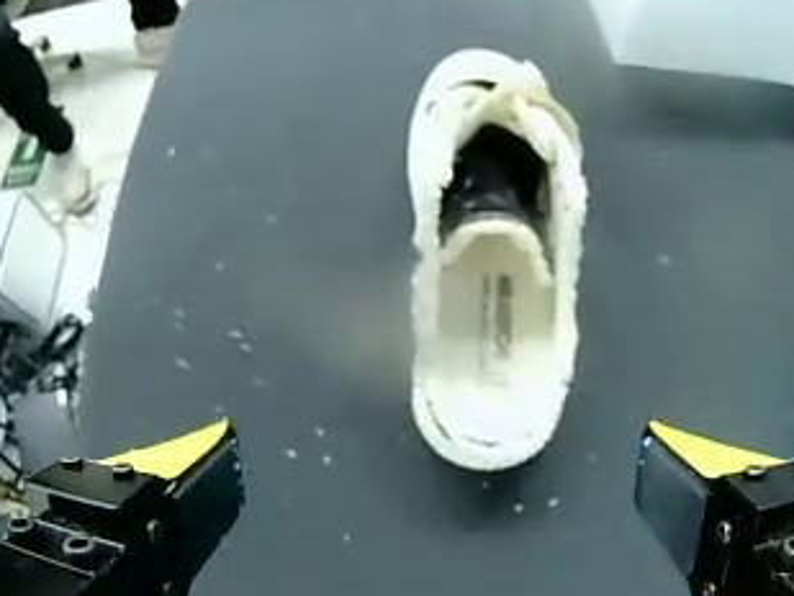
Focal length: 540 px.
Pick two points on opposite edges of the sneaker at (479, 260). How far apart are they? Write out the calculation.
Real size ≈ 7.8 cm
Edges: (417, 260), (579, 260)
Size in the image = 579 - 417 = 162 px
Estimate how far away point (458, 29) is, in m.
0.433
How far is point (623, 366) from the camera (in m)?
0.305
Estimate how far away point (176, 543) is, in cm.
7.6
